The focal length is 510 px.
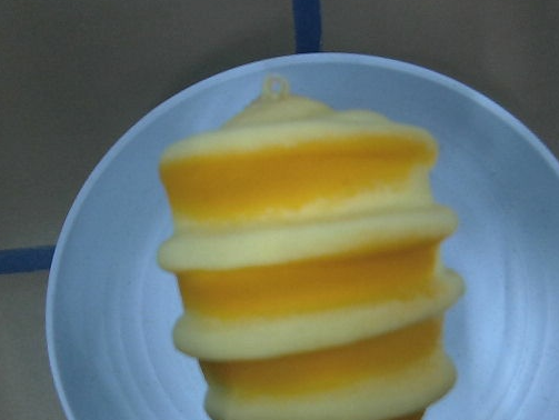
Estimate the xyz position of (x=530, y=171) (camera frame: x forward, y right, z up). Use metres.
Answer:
(0.170, 0.084, 0.013)

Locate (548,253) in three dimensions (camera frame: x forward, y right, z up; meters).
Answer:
(0.180, 0.095, -0.016)

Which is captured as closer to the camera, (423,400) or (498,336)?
(423,400)

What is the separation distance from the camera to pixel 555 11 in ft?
0.600

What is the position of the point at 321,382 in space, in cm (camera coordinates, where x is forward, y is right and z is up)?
(9.4, 0.8, -3.2)

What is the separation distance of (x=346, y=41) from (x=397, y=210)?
0.107 metres

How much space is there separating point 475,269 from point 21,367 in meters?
0.193

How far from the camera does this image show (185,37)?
192mm

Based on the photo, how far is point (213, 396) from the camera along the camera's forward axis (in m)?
0.102

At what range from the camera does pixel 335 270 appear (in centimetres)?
9.5

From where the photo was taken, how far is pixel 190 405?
21.2 centimetres

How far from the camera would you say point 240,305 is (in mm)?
95

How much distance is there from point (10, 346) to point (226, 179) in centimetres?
17.2

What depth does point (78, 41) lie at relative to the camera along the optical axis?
19.5 centimetres

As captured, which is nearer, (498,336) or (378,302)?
(378,302)

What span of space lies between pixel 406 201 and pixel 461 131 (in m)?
0.030

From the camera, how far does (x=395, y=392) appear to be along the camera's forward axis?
99mm

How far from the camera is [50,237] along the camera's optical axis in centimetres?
20.9

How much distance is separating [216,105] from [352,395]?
4.42 inches

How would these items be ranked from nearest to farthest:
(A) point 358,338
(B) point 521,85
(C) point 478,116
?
(A) point 358,338 < (C) point 478,116 < (B) point 521,85

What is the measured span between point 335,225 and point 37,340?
17.5cm

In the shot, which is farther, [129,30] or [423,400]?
[129,30]

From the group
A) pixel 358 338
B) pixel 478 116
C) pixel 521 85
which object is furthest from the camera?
pixel 521 85
